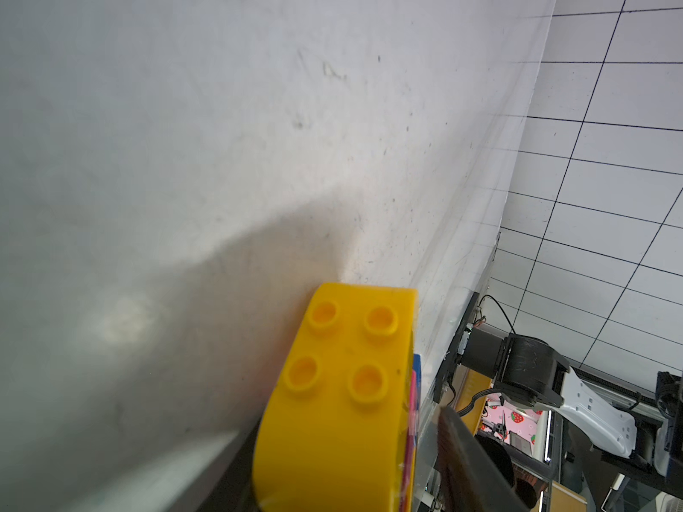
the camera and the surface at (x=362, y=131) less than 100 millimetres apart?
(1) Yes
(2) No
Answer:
(1) Yes
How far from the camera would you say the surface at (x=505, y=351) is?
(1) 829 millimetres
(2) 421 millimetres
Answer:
(2) 421 millimetres
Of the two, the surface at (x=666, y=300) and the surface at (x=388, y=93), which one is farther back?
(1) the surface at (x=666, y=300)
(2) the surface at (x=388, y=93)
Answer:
(1) the surface at (x=666, y=300)
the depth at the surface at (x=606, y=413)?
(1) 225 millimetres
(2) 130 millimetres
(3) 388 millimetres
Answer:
(3) 388 millimetres
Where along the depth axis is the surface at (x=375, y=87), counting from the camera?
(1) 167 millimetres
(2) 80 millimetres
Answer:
(2) 80 millimetres
